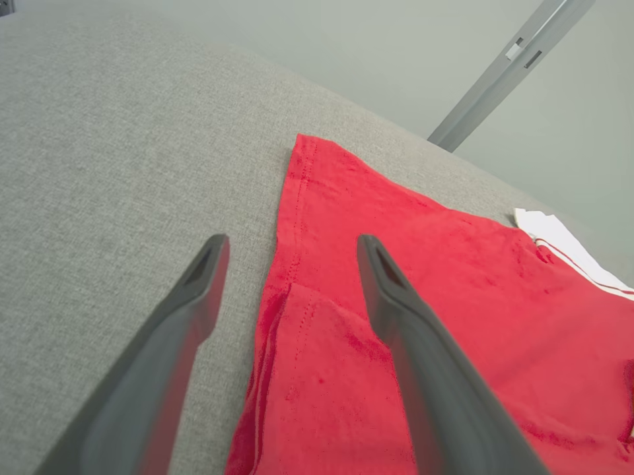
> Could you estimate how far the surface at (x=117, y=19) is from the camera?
Seen from the camera, the surface at (x=117, y=19) lies at a depth of 29 centimetres.
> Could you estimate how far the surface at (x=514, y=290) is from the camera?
Seen from the camera, the surface at (x=514, y=290) lies at a depth of 28 centimetres.
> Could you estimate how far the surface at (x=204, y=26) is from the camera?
Seen from the camera, the surface at (x=204, y=26) lies at a depth of 60 centimetres.
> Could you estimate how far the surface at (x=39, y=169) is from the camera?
Seen from the camera, the surface at (x=39, y=169) lies at a depth of 16 centimetres.
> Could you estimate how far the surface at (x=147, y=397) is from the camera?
Seen from the camera, the surface at (x=147, y=397) lies at a depth of 6 centimetres.
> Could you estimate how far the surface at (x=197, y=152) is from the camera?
Seen from the camera, the surface at (x=197, y=152) lies at a depth of 21 centimetres.
